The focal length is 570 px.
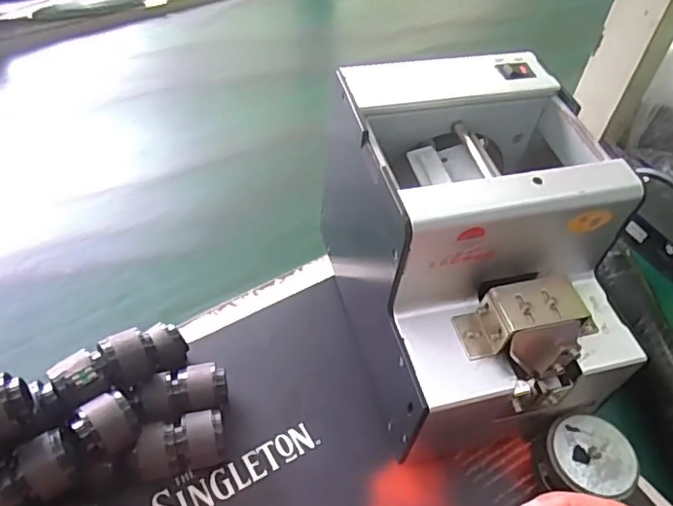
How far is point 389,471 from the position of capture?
31.8 centimetres

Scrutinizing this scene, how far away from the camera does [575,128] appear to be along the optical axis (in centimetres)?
31.0

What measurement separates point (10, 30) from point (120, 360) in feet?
1.53

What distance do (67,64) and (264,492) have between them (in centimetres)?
52.5

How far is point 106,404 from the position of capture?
27.9 cm

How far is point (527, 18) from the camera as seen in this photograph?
709 mm

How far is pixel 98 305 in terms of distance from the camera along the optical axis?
15.40 inches

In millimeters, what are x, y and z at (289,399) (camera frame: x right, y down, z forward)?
(-29, 89, 345)

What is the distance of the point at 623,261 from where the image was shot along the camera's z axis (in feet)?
1.28

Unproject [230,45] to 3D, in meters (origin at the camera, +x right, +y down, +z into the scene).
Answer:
(-0.128, -0.250, 0.680)

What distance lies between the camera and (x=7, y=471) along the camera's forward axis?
10.15 inches

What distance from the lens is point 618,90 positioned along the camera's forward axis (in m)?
0.45

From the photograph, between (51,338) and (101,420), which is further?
(51,338)

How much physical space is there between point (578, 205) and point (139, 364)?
0.24m

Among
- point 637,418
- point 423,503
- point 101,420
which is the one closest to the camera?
point 101,420

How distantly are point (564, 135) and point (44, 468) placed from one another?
314mm

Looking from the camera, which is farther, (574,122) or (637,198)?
(574,122)

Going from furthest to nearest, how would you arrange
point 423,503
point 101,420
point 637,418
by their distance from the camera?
point 637,418 → point 423,503 → point 101,420

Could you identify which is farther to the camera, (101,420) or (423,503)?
(423,503)

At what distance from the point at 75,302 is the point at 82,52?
1.174 feet

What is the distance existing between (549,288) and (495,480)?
0.12 metres

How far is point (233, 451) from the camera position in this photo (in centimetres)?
32.3

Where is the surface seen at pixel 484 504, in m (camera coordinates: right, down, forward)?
(0.082, 0.139, 0.311)
